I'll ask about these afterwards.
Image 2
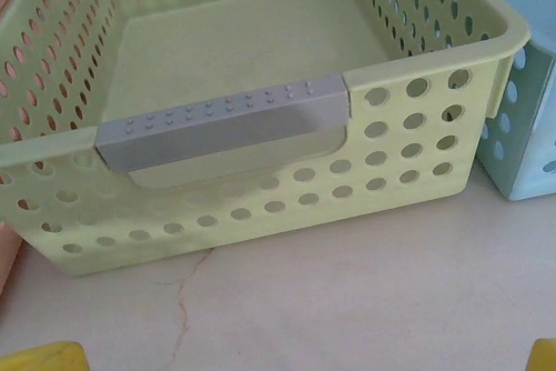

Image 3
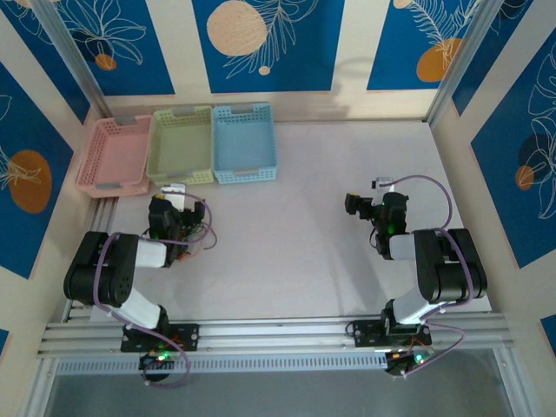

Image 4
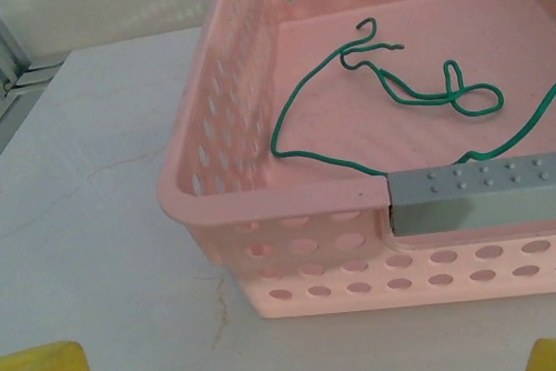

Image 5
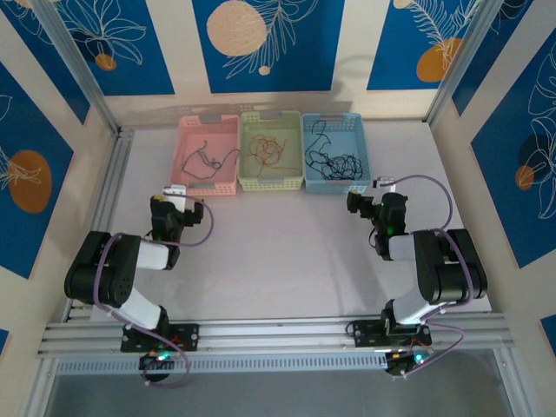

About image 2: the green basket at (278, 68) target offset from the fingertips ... 2 centimeters to the left, 2 centimeters up, 23 centimeters forward
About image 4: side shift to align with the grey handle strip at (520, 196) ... 5 centimeters to the right
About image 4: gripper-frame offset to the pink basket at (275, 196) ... 1 centimeter to the left, 2 centimeters up, 4 centimeters forward
